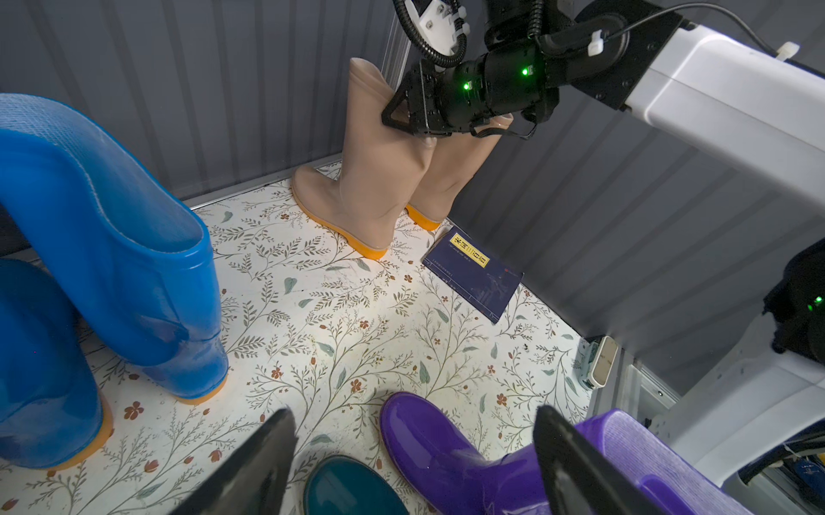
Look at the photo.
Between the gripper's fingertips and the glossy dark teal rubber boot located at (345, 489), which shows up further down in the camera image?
the glossy dark teal rubber boot located at (345, 489)
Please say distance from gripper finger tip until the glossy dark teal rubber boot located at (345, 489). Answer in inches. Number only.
11
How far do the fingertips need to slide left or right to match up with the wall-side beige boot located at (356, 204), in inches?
4 left
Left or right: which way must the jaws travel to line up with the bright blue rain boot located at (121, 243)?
left
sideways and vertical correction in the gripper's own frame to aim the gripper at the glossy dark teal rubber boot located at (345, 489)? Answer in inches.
3 left, 10 down
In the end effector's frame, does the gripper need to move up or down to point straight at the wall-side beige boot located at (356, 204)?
down
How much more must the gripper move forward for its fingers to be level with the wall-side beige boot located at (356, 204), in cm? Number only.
40
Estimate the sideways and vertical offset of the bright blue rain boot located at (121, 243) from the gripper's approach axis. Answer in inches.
6 left, 1 up
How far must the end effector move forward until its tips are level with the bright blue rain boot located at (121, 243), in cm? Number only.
8
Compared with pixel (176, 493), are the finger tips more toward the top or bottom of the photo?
top
